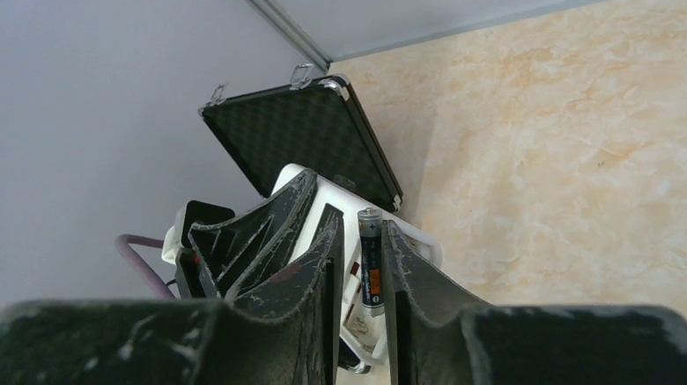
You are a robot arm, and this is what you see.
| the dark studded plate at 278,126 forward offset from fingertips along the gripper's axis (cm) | 33.0 |
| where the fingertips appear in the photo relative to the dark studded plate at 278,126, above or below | below |
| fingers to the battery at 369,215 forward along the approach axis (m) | 0.007 |
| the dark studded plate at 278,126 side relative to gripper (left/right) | left |
